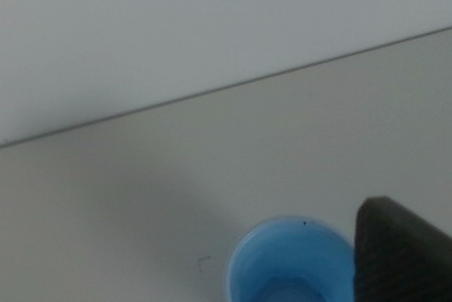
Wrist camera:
(1) Point to the cup, then give the depth in mm. Don't guess: give n/a if it isn't shown.
Solution: <296, 298>, 349 millimetres
